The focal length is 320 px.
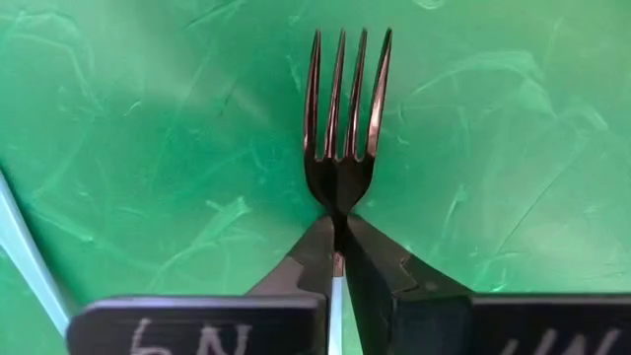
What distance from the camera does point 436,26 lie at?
0.281 ft

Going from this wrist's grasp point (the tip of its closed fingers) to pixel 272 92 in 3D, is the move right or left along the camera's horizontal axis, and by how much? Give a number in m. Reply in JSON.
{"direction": "left", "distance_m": 0.022}

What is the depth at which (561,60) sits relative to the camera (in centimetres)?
8.8

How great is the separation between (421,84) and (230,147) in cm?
5.8

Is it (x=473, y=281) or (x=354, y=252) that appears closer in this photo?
(x=354, y=252)

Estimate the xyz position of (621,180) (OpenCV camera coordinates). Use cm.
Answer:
(9.7, 0.1, 10.0)

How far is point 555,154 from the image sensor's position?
0.318 ft

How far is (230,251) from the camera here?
0.348 feet

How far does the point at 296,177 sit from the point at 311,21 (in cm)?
4.4

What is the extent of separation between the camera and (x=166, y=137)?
0.09 metres

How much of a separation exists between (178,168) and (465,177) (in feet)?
0.29

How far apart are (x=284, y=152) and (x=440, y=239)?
0.06 m

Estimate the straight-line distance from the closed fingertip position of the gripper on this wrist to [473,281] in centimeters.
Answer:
4.9

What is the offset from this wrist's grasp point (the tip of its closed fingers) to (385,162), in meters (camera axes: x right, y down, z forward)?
(0.011, -0.023, -0.012)

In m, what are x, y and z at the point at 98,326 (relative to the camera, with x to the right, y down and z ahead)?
(-0.022, 0.015, 0.033)

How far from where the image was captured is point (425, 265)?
7.1 centimetres

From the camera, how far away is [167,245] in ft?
0.34

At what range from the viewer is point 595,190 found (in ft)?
0.33

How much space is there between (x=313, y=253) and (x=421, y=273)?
0.02 m

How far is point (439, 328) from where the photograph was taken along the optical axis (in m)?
0.05

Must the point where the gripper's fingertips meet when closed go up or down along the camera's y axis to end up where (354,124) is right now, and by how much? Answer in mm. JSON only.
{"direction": "up", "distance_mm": 33}

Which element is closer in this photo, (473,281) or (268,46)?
(268,46)

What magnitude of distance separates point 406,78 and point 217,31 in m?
0.05

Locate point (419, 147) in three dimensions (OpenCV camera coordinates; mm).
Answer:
(32, -9, 96)
